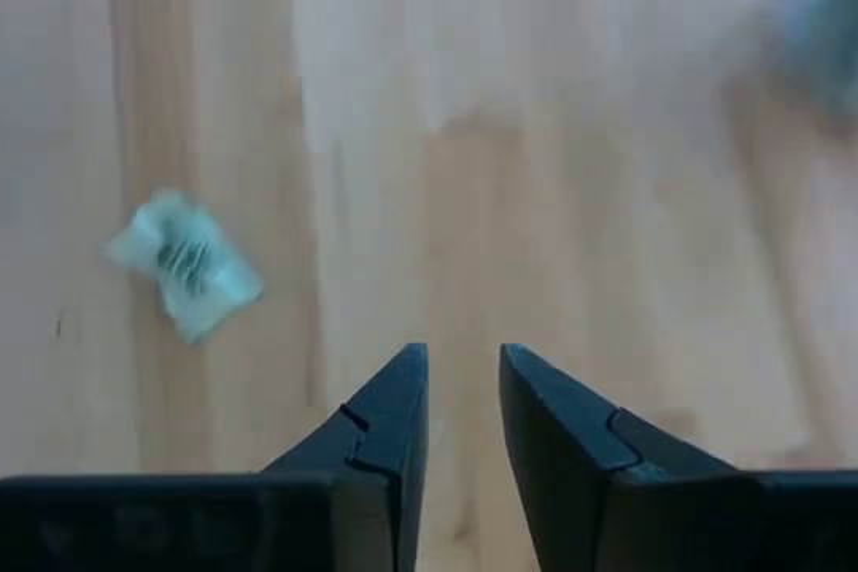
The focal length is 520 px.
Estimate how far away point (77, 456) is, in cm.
18.2
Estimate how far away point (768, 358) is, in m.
0.200
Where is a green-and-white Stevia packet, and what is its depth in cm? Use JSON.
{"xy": [172, 245], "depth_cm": 19.3}
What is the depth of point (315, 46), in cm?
21.8
